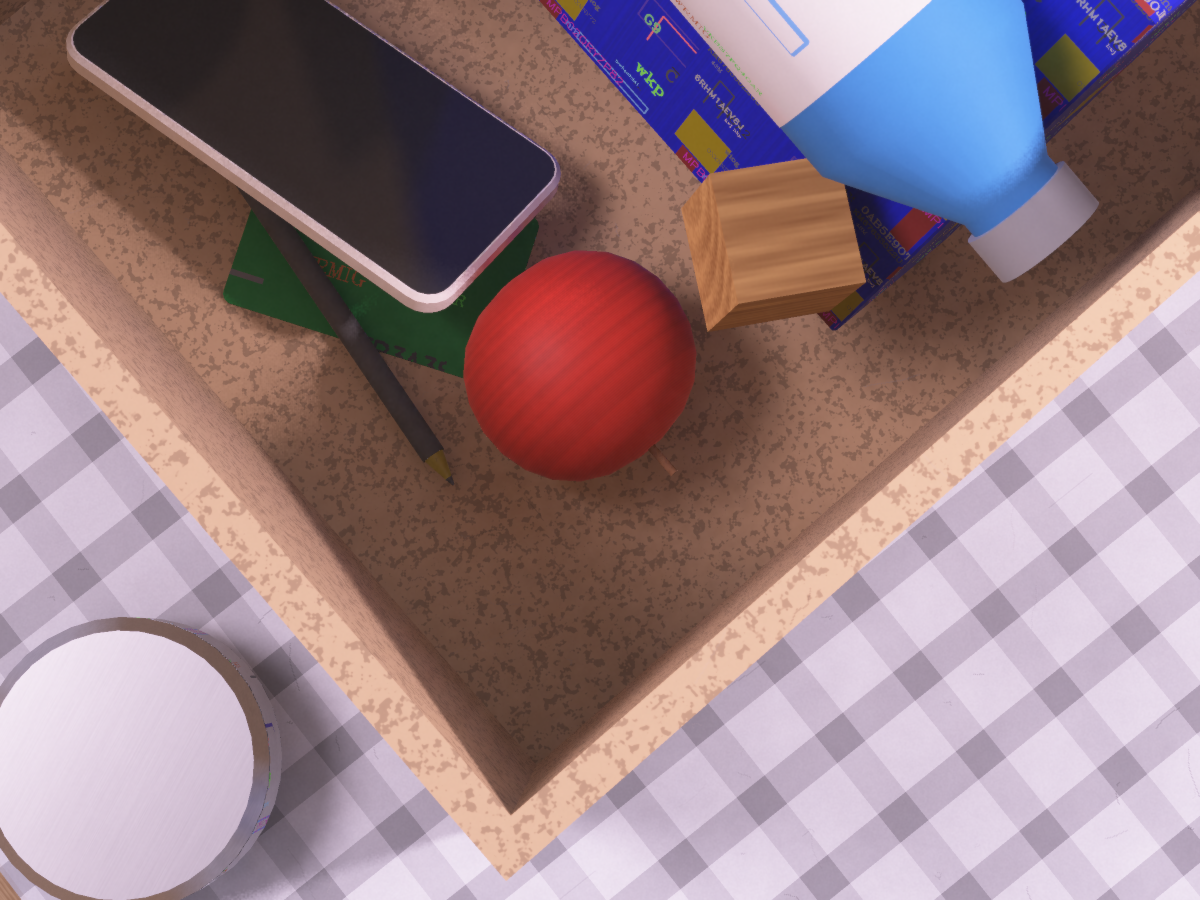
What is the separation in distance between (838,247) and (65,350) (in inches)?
8.68

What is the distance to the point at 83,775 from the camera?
66.6cm

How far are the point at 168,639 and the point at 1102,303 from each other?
0.998ft

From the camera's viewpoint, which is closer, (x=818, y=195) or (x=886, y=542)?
(x=886, y=542)

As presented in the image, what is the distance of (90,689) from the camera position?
26.32 inches

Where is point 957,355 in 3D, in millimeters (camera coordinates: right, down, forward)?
(109, -29, 710)

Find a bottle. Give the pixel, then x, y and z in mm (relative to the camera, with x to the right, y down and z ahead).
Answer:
[911, 109], at (72, -78, 532)

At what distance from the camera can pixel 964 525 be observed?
0.71 metres

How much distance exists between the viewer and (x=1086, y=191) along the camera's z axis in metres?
0.56

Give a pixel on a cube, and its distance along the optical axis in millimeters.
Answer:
(771, 244), 615 millimeters

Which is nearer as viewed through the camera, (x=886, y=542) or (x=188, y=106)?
(x=886, y=542)

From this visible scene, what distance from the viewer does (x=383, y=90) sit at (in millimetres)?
693

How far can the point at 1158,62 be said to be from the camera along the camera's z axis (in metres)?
0.72

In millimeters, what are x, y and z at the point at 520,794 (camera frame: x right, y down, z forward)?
(-19, 82, 551)

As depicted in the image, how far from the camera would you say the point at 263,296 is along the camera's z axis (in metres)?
0.71

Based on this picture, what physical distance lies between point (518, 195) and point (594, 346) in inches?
2.59

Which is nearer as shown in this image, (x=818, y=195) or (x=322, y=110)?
(x=818, y=195)

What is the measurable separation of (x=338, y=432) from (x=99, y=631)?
0.310 feet

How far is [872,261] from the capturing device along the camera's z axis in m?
0.65
